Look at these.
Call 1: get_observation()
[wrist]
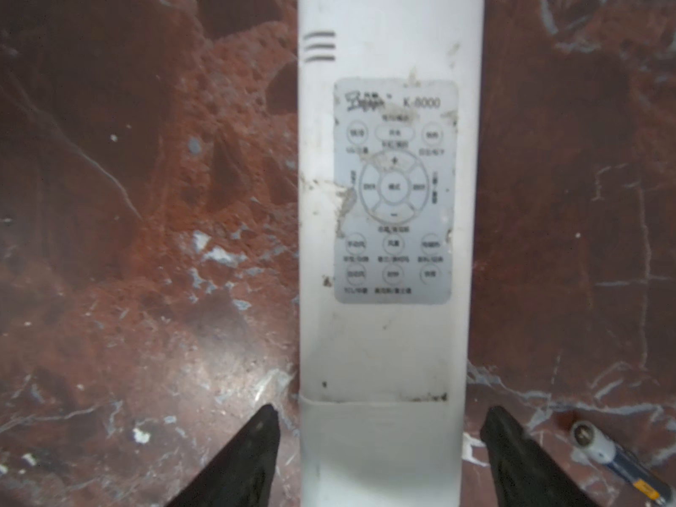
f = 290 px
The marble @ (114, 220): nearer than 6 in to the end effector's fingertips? yes
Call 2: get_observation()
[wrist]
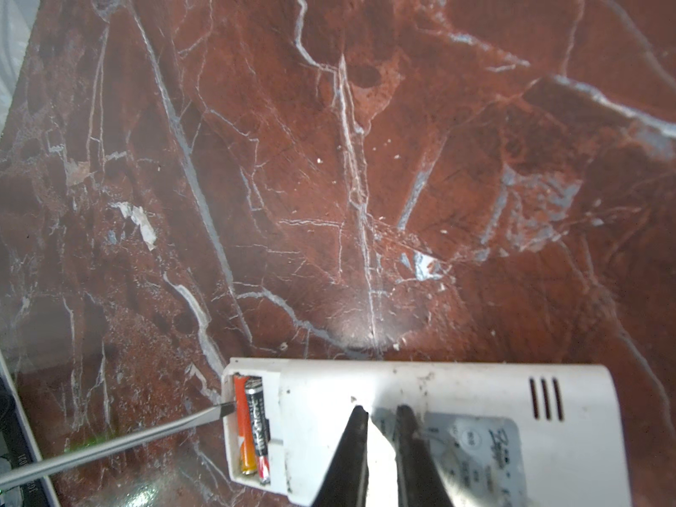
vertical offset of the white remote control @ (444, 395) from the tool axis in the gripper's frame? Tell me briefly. 0.3 in up.
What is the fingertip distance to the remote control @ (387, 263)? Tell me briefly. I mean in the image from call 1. 1.9 in in a straight line.
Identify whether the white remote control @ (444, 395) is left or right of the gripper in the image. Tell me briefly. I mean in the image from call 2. My answer: right.
